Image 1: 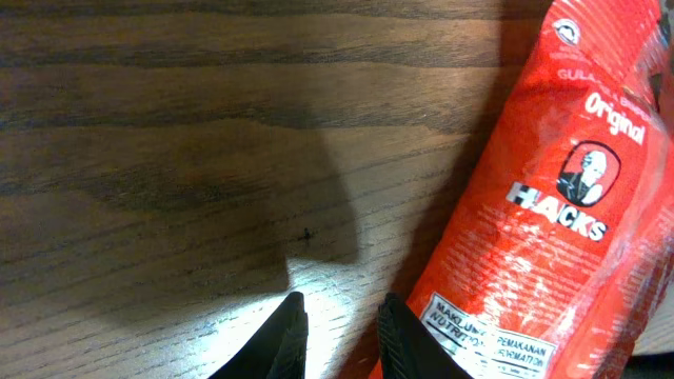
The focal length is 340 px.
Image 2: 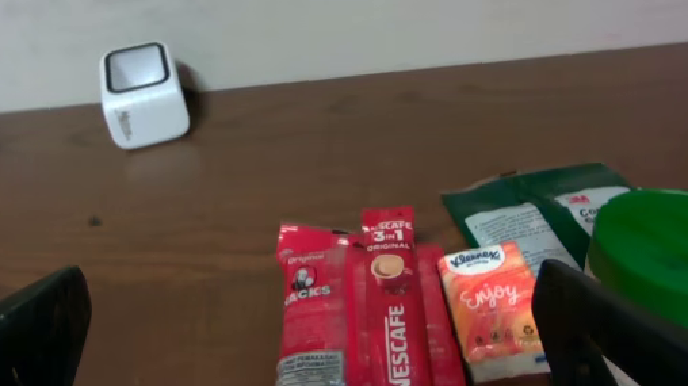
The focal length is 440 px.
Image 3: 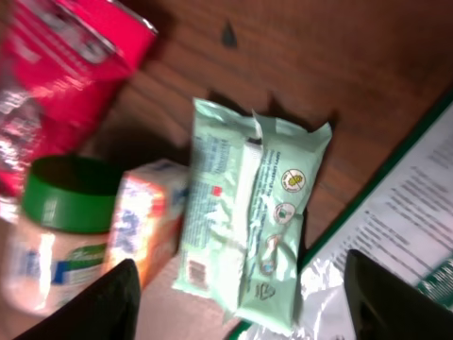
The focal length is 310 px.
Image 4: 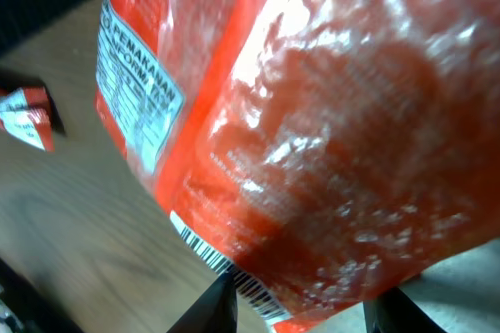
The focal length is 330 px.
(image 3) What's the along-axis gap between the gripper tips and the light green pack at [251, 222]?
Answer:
78 millimetres
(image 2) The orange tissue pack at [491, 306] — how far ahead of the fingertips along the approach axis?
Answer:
111 millimetres
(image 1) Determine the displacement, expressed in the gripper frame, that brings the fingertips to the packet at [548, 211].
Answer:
57 millimetres right, 27 millimetres up and 9 millimetres forward
